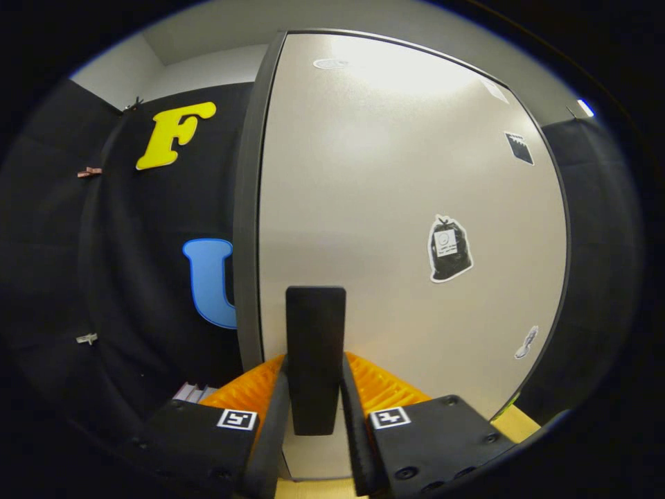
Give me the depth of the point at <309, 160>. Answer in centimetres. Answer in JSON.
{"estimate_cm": 14.3}
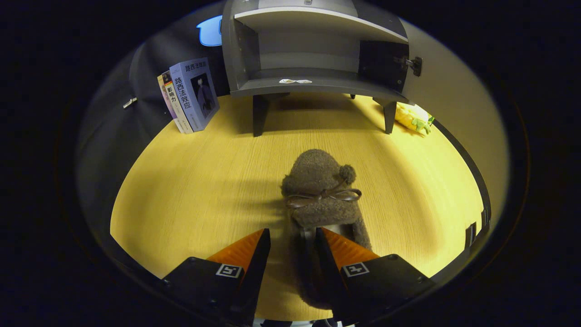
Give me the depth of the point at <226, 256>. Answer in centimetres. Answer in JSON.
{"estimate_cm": 8.8}
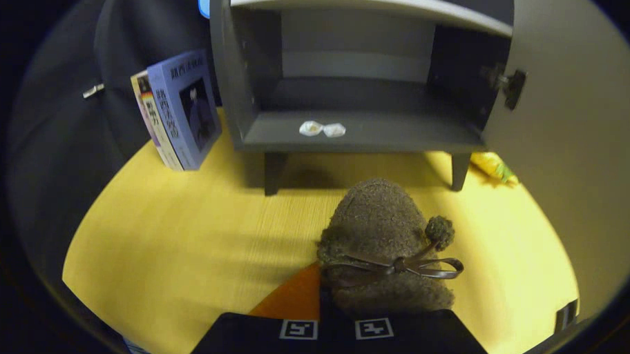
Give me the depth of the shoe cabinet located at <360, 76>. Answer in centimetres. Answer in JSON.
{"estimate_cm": 46.2}
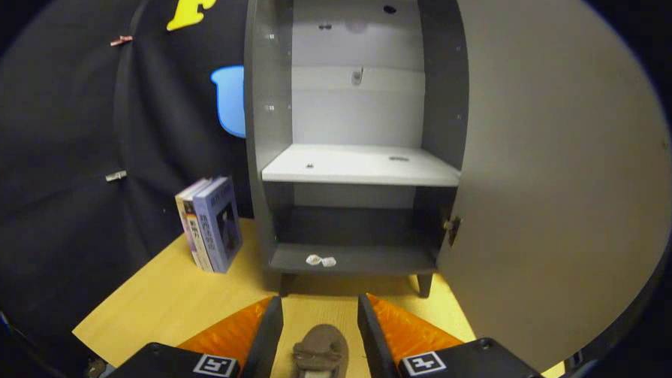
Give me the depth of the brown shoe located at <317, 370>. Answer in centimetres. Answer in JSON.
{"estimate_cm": 29.6}
